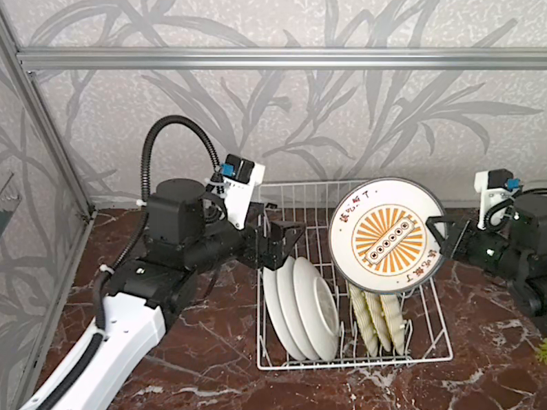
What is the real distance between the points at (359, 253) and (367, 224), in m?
0.052
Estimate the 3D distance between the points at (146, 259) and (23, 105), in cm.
62.6
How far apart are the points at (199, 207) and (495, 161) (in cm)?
84.1
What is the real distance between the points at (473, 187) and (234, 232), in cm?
36.6
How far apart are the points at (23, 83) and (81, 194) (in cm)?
30.5
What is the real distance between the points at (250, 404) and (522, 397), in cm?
50.0
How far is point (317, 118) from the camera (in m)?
1.099
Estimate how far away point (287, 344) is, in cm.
86.3
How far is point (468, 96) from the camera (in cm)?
106.0
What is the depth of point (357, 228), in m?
0.869
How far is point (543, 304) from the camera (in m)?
0.613
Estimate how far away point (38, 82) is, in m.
1.009
